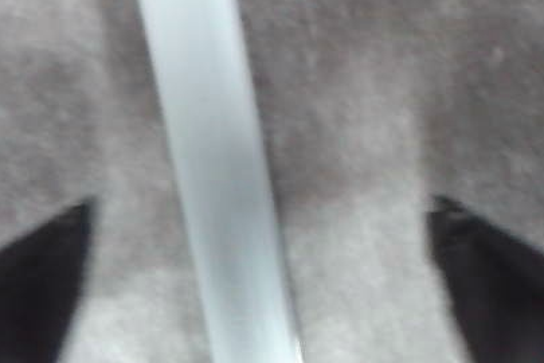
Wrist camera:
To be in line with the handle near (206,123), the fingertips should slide 1 centimetre to the left.
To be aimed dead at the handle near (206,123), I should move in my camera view up.
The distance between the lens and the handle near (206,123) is 13 centimetres.
